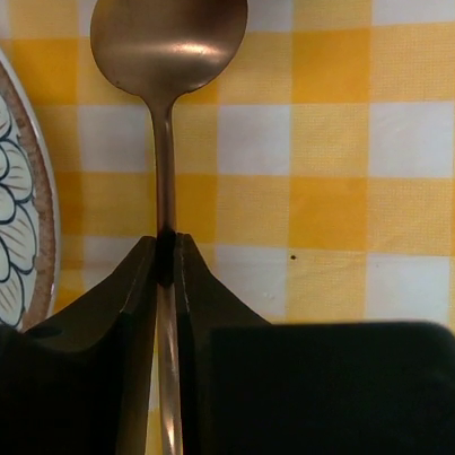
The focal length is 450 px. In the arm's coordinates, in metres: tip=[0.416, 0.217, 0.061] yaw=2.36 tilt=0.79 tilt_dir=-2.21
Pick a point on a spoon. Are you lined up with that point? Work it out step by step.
Spoon: at (168, 15)
Going straight down, the gripper lands at: (167, 244)
Gap right in the picture ≈ 0.003 m
Gap up in the picture ≈ 0.072 m
Picture right, in the arm's axes = (cos(yaw), sin(yaw)) = (cos(2.36), sin(2.36)) = (-0.710, 0.704)
Picture up, in the arm's axes = (-sin(yaw), cos(yaw)) = (-0.704, -0.710)
Move = gap right × picture right + gap up × picture up = 0.003 × (-0.710, 0.704) + 0.072 × (-0.704, -0.710) = (-0.053, -0.049) m
Target = tip + move = (0.416, 0.217) + (-0.053, -0.049) = (0.363, 0.168) m
Distance to move = √((-0.053)² + (-0.049)²) = 0.072 m
Lined up (within 0.02 m)? 0.072 ≥ 0.02, so no
